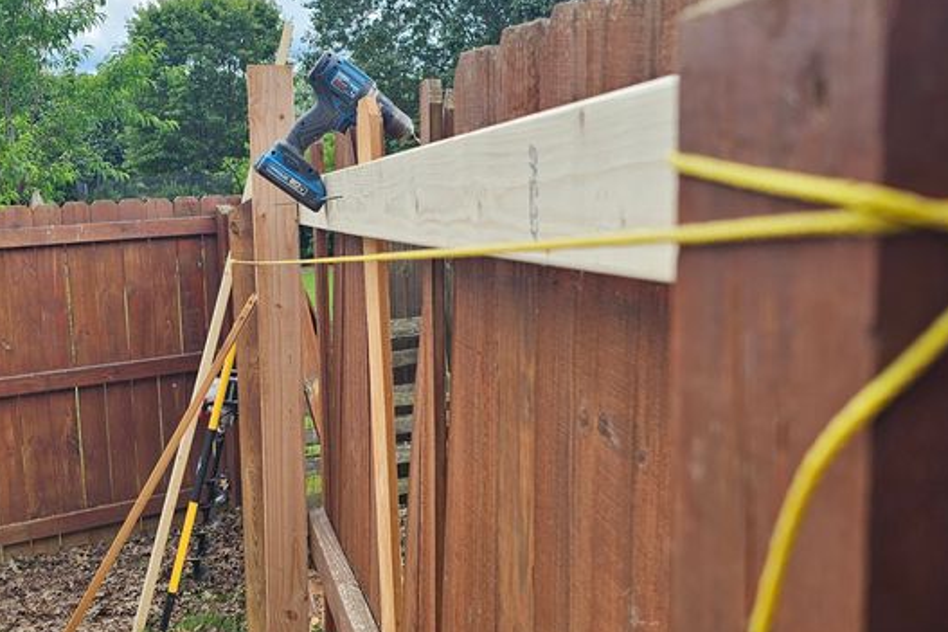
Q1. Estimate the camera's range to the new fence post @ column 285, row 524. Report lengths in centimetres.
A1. About 271.3 centimetres.

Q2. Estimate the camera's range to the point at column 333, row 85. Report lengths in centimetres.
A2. About 233.3 centimetres.

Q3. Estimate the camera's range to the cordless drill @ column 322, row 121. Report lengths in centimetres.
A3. About 241.2 centimetres.

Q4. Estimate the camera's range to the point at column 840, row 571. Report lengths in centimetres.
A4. About 77.0 centimetres.

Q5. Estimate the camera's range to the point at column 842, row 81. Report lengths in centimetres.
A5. About 75.4 centimetres.

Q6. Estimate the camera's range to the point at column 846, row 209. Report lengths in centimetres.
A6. About 75.4 centimetres.

